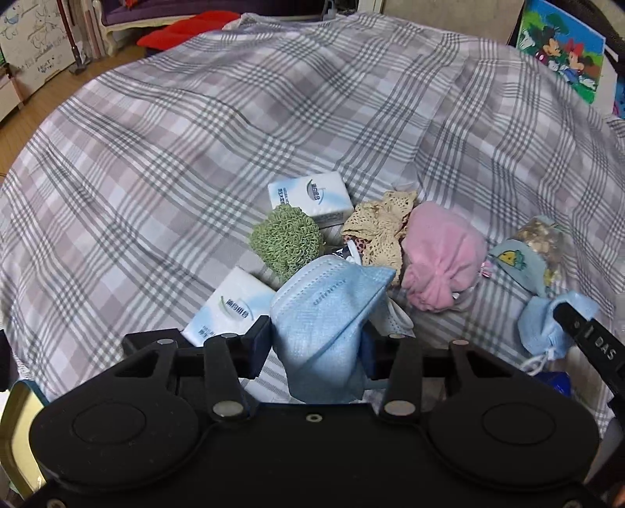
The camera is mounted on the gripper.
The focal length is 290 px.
Has point (422,31) got more than 270 millimetres of space between it and the camera? Yes or no?
yes
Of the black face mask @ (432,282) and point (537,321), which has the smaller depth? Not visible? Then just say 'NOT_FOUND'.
NOT_FOUND
Point to a blue face mask, then give the depth in mm. Not visible? Then just say 'NOT_FOUND'.
(328,313), 125 millimetres
